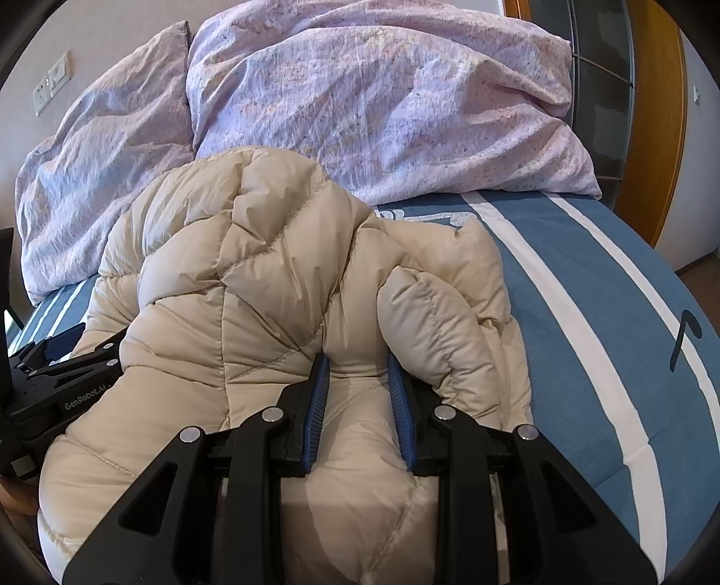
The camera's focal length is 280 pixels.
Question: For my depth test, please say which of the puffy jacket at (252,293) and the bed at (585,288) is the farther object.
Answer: bed

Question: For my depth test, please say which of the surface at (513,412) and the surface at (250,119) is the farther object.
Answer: surface at (250,119)

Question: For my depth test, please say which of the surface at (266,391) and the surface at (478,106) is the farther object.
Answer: surface at (478,106)

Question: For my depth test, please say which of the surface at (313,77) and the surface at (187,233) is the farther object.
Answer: surface at (313,77)

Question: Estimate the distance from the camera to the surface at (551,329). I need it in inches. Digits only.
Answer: 6.2

